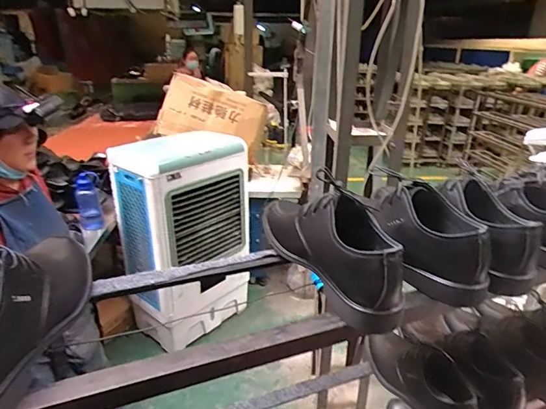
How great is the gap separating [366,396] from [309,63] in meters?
2.00

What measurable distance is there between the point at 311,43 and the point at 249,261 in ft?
7.21

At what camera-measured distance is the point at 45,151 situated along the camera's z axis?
8.229 ft

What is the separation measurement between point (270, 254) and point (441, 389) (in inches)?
14.22

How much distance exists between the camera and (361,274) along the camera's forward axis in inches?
17.11

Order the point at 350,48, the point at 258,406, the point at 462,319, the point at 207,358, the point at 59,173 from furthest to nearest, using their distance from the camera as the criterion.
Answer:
the point at 59,173 > the point at 350,48 > the point at 462,319 > the point at 258,406 > the point at 207,358

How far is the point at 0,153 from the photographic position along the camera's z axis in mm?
1079

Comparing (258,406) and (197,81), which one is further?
(197,81)

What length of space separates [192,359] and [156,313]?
5.802 feet

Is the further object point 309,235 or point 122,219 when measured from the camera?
point 122,219

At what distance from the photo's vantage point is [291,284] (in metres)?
2.89

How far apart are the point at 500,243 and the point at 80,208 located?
2.03m

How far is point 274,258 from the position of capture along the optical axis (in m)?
0.59

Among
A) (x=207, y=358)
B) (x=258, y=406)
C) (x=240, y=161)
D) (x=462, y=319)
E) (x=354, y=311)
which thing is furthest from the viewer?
(x=240, y=161)

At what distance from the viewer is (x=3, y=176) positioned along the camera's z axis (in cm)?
112.7

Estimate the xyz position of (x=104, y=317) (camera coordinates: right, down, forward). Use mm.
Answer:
(-914, 614, 2151)

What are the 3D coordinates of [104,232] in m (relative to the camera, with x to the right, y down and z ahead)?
(-0.854, 0.140, 2.001)

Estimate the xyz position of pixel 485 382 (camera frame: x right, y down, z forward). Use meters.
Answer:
(0.371, 0.311, 0.689)

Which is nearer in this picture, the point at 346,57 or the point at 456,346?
the point at 456,346

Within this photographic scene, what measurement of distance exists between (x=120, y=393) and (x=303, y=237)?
0.28 metres

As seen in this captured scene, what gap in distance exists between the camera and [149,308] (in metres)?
2.03

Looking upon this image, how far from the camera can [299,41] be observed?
8.128 ft

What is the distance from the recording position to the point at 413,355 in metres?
0.70
